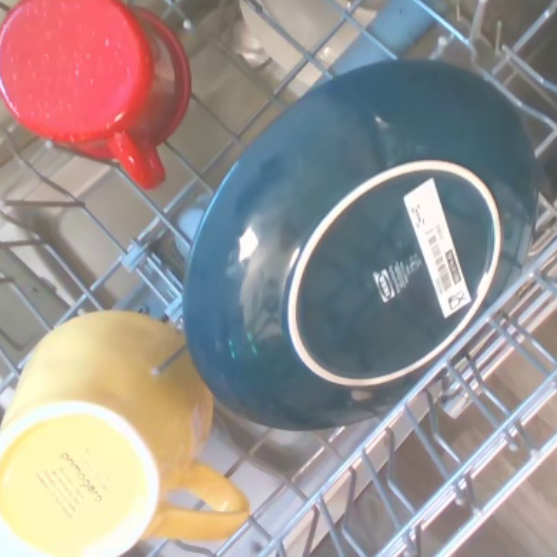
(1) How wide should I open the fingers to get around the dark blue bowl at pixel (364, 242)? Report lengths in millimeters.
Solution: About 199 mm.
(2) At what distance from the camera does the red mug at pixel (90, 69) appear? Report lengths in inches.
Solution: The camera is 16.6 in from the red mug at pixel (90, 69).
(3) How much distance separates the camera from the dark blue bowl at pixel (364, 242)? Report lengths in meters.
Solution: The dark blue bowl at pixel (364, 242) sits about 0.398 m away.
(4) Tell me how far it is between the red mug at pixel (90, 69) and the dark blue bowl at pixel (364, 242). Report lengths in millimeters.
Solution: approx 160 mm
